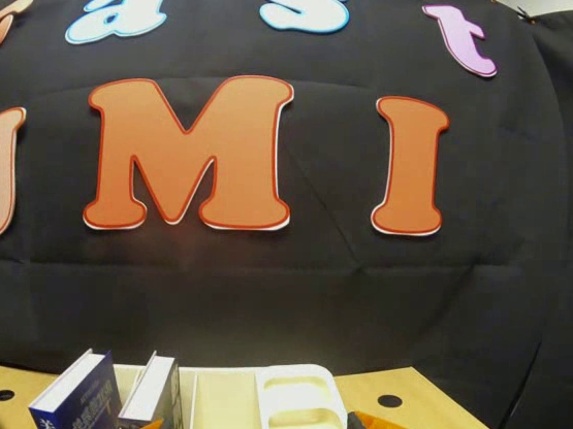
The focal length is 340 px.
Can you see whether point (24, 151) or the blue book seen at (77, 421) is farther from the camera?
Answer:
point (24, 151)
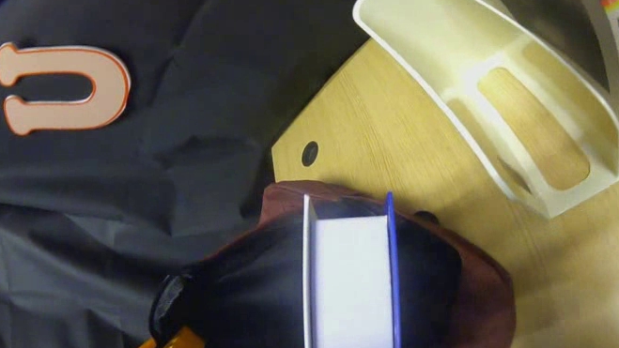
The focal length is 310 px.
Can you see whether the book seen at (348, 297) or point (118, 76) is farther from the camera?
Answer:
point (118, 76)
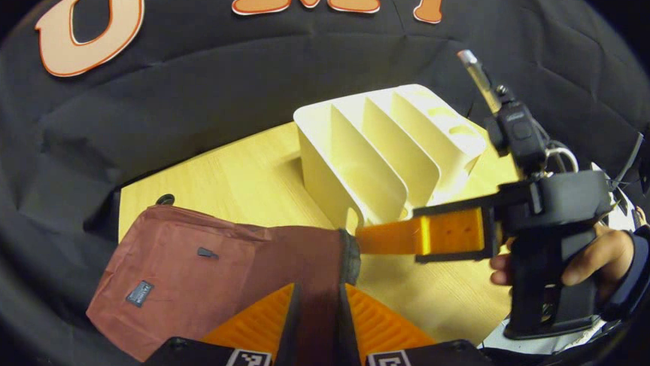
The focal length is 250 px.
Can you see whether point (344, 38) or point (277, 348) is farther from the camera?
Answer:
point (344, 38)
